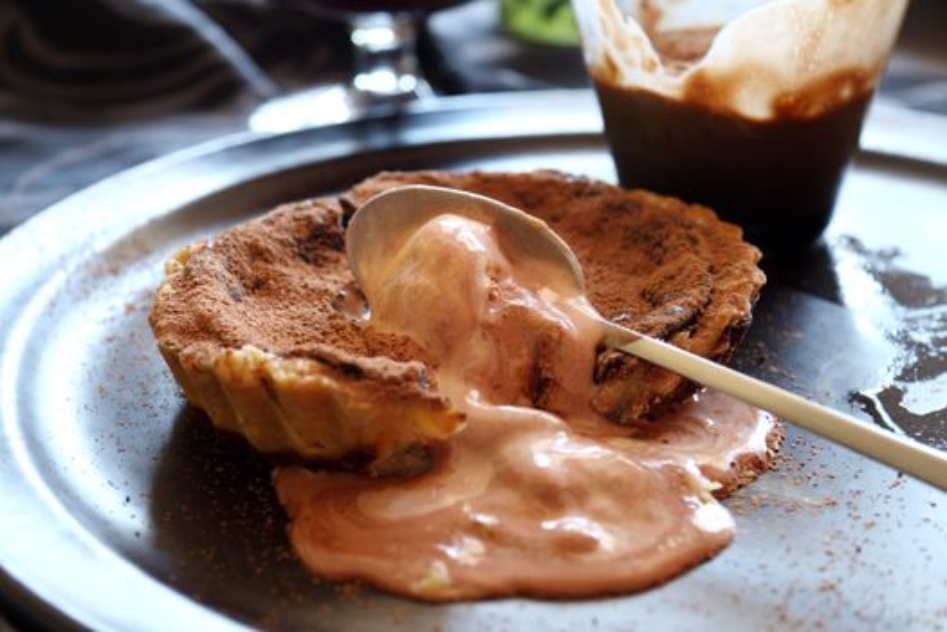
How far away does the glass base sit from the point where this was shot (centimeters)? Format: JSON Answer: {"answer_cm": 58.1}
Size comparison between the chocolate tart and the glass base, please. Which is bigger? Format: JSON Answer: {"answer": "chocolate tart"}
